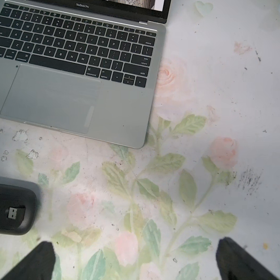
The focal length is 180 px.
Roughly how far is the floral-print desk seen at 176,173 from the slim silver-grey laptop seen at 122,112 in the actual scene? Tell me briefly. Estimated: 0.119 m.
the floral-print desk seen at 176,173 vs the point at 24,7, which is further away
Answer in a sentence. My answer is the point at 24,7.
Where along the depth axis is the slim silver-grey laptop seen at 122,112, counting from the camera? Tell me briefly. 0.279 m or so.
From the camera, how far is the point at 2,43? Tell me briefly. Roughly 0.298 m.
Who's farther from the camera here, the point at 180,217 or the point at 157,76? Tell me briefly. The point at 157,76, by depth.
